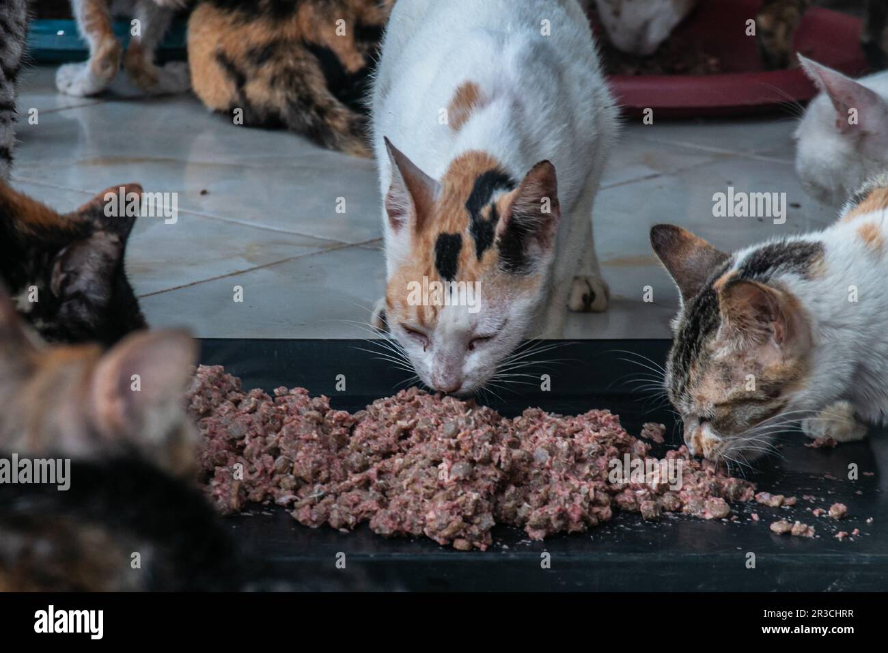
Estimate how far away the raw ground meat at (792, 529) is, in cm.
125.2
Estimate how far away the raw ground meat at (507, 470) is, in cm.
128.3
